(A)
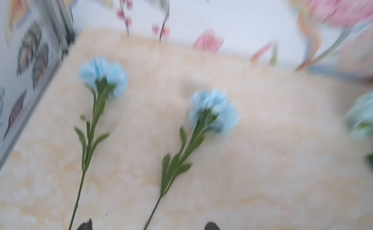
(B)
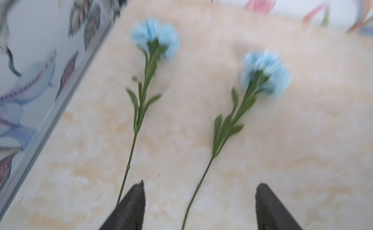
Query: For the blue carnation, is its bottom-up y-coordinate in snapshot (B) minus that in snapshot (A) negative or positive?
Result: Positive.
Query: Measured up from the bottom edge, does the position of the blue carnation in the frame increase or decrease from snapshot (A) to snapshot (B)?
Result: Increase.
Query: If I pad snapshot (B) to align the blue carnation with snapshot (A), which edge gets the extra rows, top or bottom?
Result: Top.
